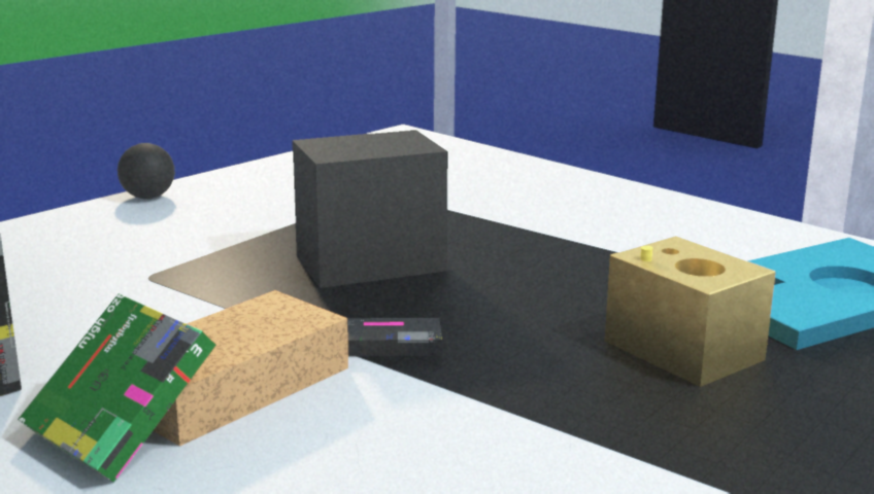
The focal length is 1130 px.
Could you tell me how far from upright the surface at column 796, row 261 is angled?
90°
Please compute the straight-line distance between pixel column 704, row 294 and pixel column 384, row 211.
21.9 centimeters
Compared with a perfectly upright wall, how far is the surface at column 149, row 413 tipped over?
0°
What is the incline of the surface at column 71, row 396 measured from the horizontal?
37°
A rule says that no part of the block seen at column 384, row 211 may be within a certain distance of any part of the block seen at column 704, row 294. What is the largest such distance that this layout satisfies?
13.7 centimeters
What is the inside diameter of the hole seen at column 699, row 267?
2.6 centimeters
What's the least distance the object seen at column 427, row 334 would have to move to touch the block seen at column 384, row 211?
4.9 centimeters
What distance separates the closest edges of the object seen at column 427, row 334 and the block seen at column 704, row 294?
9.1 centimeters
